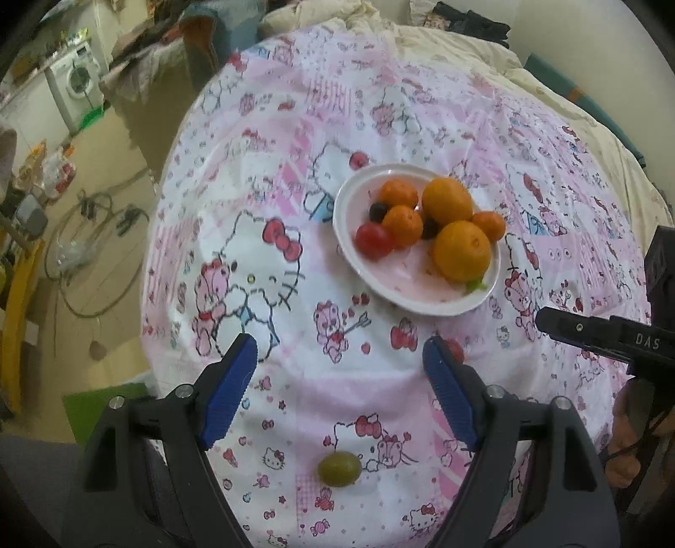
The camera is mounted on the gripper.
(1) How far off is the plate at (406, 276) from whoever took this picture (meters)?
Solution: 0.26m.
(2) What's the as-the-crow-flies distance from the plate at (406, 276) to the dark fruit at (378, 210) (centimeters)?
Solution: 8cm.
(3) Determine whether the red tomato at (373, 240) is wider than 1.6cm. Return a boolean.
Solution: True
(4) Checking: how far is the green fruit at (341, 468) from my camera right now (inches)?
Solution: 6in.
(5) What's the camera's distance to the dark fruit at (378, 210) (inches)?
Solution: 11in.
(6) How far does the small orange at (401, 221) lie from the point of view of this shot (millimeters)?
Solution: 250mm.
